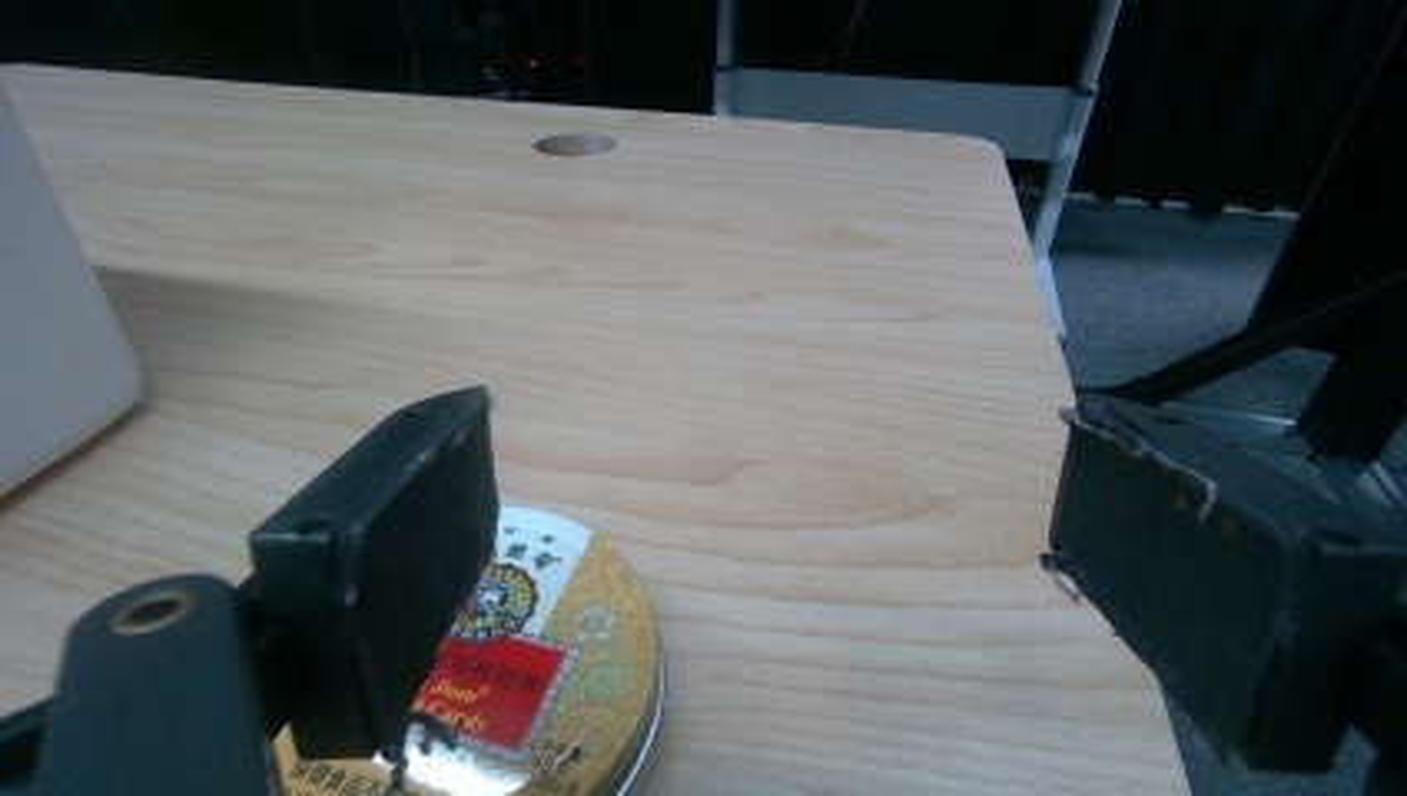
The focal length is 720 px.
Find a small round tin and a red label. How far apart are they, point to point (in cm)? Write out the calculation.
Small round tin: pixel (535, 711), depth ≈ 11.2 cm
Red label: pixel (486, 688), depth ≈ 11.5 cm
Gap across the image ≈ 0.9 cm
Depth gap = 11.5 - 11.2 = 0.3 cm
Straight-line distance = √(gap across the image² + depth gap²) = √(0.9² + 0.3²) = 0.9 cm
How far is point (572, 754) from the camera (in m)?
0.107
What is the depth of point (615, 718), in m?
0.111
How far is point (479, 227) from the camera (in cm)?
32.3
